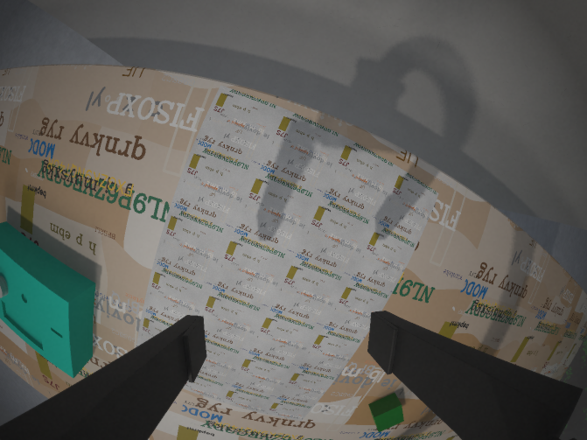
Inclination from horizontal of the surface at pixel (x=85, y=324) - 90 deg
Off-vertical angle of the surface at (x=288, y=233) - 90 deg
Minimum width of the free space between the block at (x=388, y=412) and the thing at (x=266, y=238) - 0.069 meters
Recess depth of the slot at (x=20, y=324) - 0.005 meters
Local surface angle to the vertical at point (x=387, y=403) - 0 deg
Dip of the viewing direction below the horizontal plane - 79 deg
